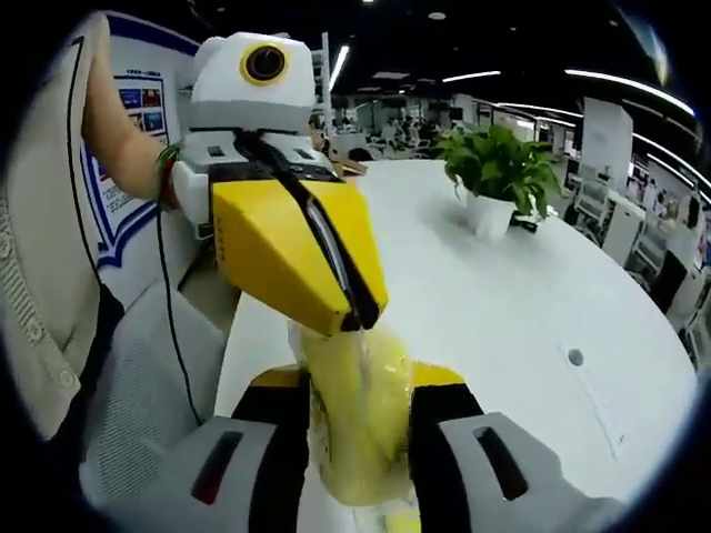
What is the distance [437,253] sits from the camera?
1.839ft

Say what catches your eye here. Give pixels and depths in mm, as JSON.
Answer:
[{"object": "white table", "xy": [489, 312], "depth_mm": 385}, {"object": "potted plant", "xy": [497, 172], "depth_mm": 441}]

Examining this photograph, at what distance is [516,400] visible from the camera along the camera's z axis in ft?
0.77

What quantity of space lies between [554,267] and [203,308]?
84.03 inches

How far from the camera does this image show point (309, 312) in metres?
0.05

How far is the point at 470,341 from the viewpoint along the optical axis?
33.8 centimetres

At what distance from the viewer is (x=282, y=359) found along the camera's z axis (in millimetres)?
333

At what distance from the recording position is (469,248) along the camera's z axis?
22.56 inches

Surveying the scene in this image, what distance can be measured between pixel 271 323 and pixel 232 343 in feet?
0.27

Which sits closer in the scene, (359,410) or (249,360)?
(359,410)

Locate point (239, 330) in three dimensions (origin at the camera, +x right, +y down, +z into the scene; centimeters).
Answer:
(-21.8, 12.5, 38.2)

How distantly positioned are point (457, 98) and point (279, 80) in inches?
252.16

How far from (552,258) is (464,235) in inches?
11.44

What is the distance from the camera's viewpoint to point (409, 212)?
0.78m

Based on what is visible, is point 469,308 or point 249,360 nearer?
point 249,360

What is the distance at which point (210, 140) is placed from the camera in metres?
0.09

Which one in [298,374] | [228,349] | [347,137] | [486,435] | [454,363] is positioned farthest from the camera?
[347,137]

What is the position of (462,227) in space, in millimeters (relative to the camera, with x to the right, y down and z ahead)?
(328, -111, 677)
